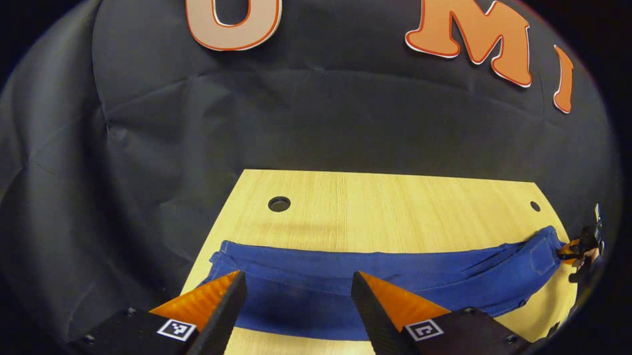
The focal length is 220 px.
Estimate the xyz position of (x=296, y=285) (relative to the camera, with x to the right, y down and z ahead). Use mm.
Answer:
(-31, 213, 327)

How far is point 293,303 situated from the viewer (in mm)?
296

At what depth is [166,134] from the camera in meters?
0.485

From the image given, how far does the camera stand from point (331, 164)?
2.003 feet

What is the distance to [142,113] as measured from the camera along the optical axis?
16.22 inches

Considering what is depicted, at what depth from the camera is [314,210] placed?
51.6 cm

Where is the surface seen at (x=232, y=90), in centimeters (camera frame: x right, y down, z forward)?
(-19.6, -24.2, 45.1)

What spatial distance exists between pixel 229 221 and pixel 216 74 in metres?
0.405

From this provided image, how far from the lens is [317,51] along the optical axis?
1.193 ft

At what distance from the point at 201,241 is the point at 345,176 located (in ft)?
1.934

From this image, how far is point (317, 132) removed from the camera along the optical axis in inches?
21.09

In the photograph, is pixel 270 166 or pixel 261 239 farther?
pixel 270 166

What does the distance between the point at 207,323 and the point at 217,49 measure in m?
0.520

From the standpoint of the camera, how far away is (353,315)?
275mm

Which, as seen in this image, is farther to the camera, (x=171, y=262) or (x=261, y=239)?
(x=171, y=262)

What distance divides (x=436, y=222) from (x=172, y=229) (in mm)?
830

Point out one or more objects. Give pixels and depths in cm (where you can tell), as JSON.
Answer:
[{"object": "cuffs", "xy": [219, 263], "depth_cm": 35.9}, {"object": "waist", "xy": [543, 244]}, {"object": "wooden table", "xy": [379, 200], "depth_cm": 54.8}]
